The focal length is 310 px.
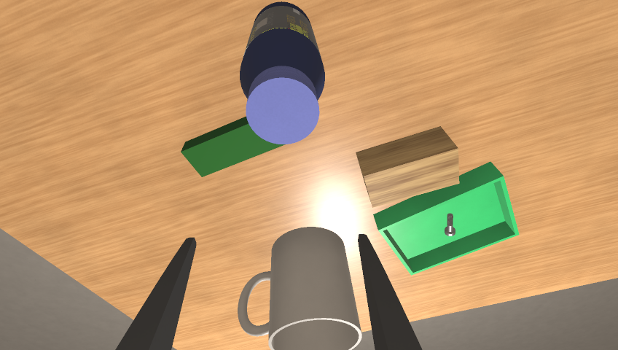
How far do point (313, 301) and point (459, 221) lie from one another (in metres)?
0.195

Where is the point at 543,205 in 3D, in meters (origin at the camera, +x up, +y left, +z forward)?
(-0.034, -0.266, 0.350)

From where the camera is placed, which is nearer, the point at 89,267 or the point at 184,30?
the point at 184,30

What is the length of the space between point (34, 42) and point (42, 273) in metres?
1.928

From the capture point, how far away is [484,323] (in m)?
2.314

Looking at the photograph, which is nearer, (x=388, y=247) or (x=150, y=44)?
(x=150, y=44)

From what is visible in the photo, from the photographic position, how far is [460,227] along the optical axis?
1.179 feet

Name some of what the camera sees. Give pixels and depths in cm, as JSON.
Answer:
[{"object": "bottle", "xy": [282, 75], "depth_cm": 11.8}, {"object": "tray", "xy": [471, 220], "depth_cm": 35.3}, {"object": "mug", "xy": [307, 294], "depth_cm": 28.2}, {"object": "block", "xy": [225, 147], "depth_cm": 25.6}, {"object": "bolt", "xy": [450, 227], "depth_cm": 34.5}]

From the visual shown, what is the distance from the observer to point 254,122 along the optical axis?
0.127 meters

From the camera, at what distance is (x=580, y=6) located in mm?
220

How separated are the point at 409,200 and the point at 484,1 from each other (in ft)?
0.612

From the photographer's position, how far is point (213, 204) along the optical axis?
12.41 inches

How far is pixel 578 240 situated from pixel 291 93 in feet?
1.523

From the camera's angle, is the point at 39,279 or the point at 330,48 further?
the point at 39,279

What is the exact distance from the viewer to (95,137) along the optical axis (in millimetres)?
259

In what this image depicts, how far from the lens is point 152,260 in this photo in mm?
364

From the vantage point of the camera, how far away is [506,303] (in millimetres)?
2145

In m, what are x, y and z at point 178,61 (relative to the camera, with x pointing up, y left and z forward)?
(0.083, 0.096, 0.225)
